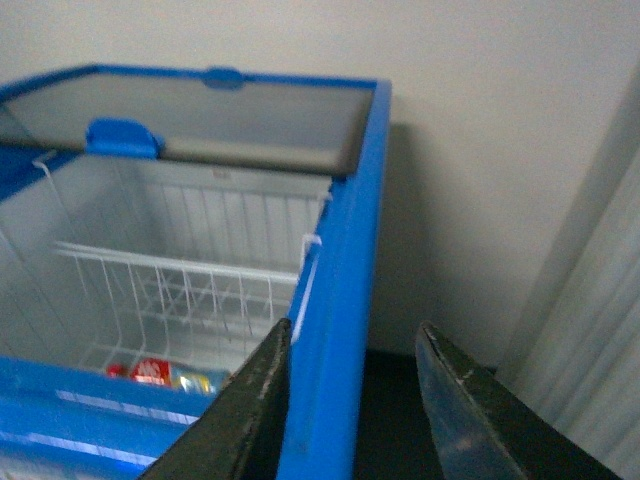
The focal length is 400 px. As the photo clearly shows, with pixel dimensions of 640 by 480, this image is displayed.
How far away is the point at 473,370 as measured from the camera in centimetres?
7.8

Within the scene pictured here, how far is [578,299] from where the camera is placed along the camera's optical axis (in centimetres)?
63.8

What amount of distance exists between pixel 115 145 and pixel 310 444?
1.264 feet

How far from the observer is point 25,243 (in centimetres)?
52.6

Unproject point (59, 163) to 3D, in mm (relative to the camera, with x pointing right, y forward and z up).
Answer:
(-380, 574, 119)

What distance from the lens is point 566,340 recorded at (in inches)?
26.09

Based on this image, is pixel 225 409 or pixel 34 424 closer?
pixel 225 409

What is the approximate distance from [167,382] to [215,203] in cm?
33.5

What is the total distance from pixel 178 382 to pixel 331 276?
1.069 ft

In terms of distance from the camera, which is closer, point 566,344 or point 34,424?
point 34,424

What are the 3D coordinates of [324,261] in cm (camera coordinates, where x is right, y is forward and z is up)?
(0.3, 32.7, -1.4)

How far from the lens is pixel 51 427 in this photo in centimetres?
21.8

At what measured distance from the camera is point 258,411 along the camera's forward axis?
2.72 inches

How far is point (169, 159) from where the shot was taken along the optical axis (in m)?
0.434

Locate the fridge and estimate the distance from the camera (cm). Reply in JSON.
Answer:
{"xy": [344, 250], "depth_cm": 30.1}

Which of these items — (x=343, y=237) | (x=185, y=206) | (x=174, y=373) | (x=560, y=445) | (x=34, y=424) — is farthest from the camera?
(x=185, y=206)

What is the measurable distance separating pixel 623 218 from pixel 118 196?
0.790m

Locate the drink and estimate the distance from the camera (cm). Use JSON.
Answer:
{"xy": [152, 372], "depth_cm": 52.8}

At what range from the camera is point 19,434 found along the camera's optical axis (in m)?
0.216
